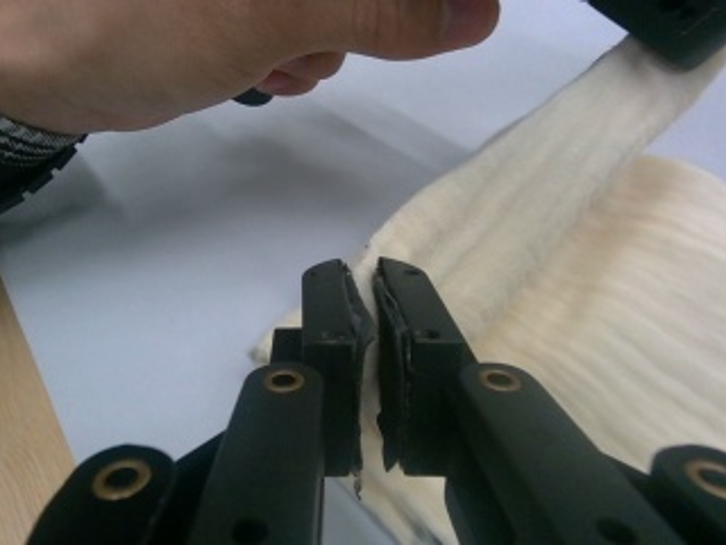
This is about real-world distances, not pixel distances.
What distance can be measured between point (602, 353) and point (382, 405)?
0.088 metres

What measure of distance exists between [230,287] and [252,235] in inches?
0.97

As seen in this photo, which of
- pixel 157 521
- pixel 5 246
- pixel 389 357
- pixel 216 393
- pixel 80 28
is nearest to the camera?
pixel 157 521

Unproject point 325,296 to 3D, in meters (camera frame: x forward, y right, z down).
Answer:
(0.091, -0.007, 0.004)

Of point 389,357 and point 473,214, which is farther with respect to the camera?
point 473,214

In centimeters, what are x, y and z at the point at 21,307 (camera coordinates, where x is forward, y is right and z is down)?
(18.3, -13.5, 1.4)

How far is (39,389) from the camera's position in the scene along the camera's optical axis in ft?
0.544

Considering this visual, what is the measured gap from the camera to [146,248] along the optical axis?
0.632 ft

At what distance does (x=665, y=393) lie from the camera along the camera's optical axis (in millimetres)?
143

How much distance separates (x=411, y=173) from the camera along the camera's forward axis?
0.659 ft

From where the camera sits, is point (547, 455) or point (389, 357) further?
point (389, 357)

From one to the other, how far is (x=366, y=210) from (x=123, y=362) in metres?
0.105

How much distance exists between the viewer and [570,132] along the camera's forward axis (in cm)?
12.6

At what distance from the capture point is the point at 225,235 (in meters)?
0.192

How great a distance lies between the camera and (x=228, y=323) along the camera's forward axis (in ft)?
0.556

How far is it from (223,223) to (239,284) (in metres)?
0.032

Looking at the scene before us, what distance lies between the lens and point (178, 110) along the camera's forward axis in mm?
142

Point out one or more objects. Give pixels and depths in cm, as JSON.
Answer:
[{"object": "cloth", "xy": [620, 296], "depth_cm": 16.0}]
